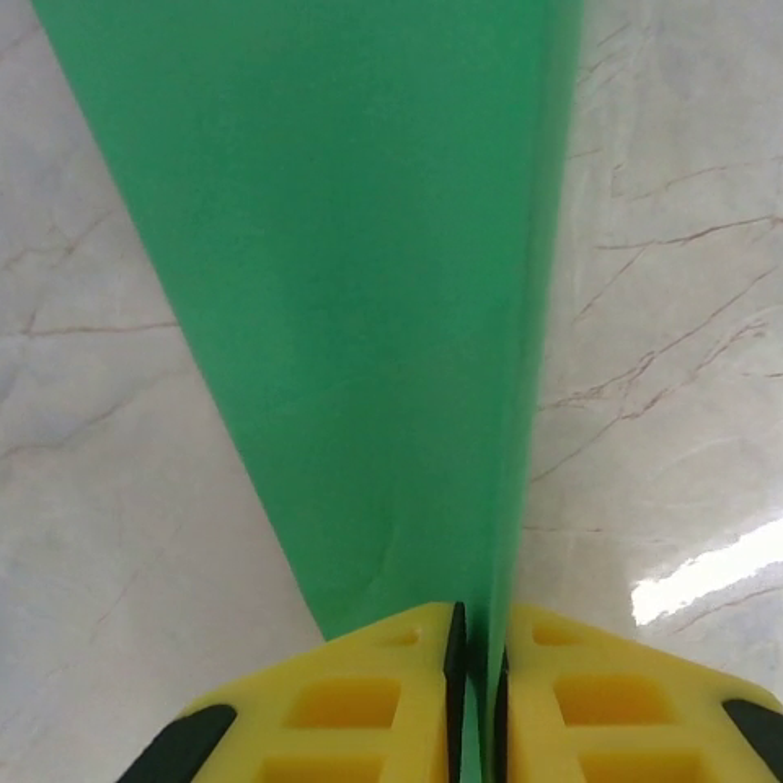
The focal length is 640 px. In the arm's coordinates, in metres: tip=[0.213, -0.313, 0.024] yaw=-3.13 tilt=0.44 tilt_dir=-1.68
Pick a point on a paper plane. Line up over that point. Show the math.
Paper plane: pixel (351, 296)
Going straight down, the gripper lands at: (472, 615)
Error right in the image ≈ -0.017 m
Error up in the image ≈ 0.049 m
Image right, in the arm's axes = (cos(yaw), sin(yaw)) = (cos(-3.13), sin(-3.13)) = (-1.000, -0.012)
Image up, in the arm's axes = (-sin(yaw), cos(yaw)) = (0.012, -1.000)
Move = error right × image right + error up × image up = -0.017 × (-1.000, -0.012) + 0.049 × (0.012, -1.000) = (0.018, -0.049) m
Target = tip + move = (0.213, -0.313) + (0.018, -0.049) = (0.231, -0.362) m
Distance to move = √(0.018² + (-0.049)²) = 0.052 m
Lined up to begin with (within 0.02 m)? 0.052 ≥ 0.02, so no
